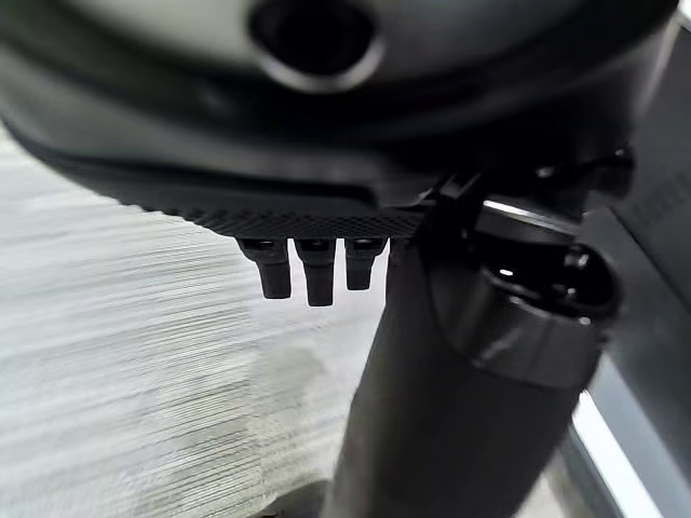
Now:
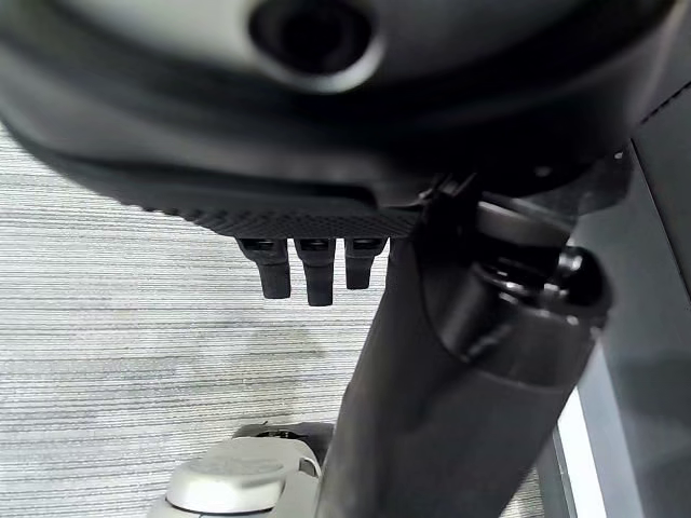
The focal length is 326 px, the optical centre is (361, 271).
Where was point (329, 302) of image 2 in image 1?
on the gripper
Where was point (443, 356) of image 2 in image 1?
on the gripper
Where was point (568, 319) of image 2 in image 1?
moved
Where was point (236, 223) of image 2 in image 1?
on the gripper
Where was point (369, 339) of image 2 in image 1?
on the gripper
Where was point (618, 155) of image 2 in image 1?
on the gripper
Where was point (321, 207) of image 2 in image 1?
on the gripper
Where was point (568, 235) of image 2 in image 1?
on the gripper
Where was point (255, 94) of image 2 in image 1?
on the gripper
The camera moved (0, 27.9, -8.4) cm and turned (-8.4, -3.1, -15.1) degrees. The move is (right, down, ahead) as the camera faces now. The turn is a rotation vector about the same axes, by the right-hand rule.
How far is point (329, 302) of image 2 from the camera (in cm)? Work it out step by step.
In image 1: it moves with the camera, so can't triangulate
Depth by eye ≈ 19.1 cm
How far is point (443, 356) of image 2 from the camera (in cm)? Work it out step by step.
In image 1: it moves with the camera, so can't triangulate
Depth by eye ≈ 7.4 cm
